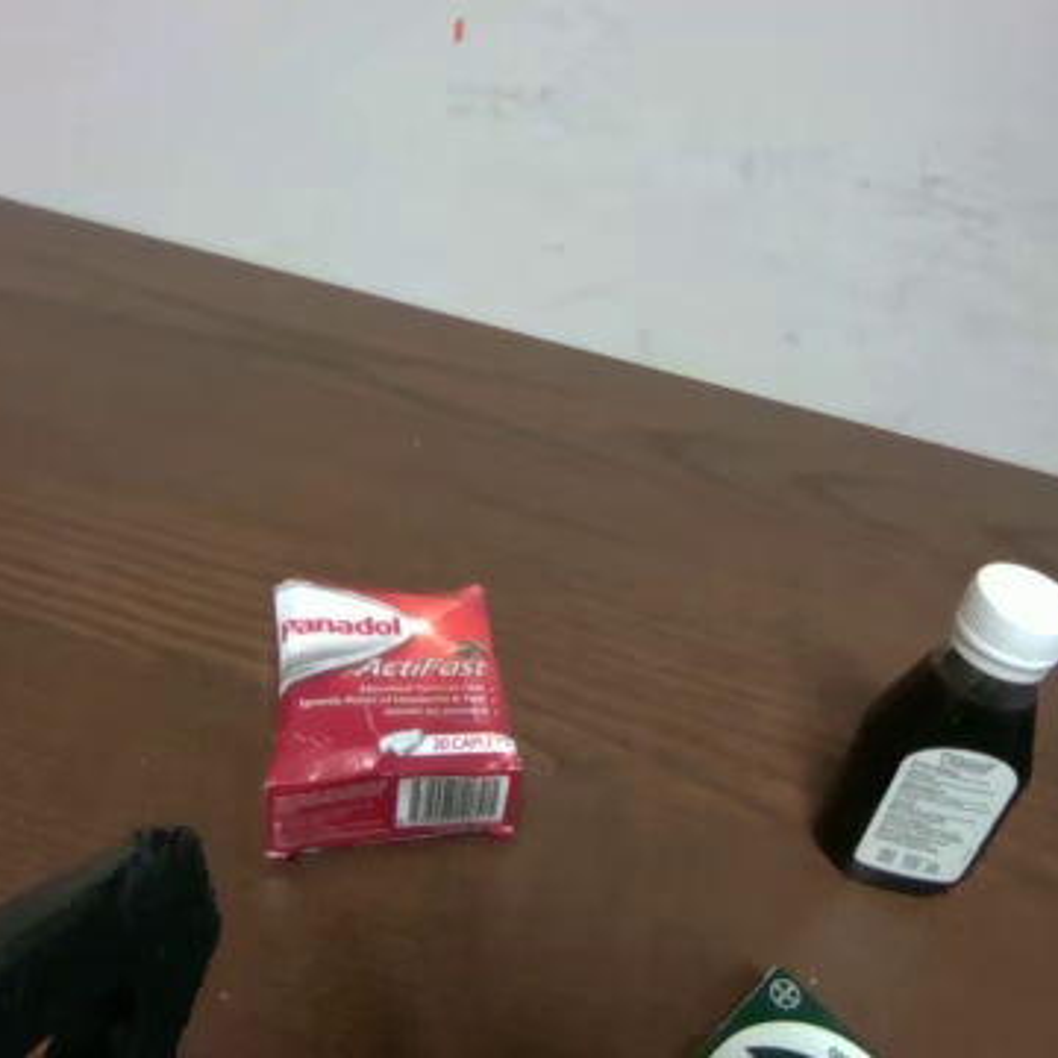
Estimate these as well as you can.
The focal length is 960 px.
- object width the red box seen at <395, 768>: 6.4 cm
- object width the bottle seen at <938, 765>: 4.6 cm
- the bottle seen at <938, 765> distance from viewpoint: 27.7 cm
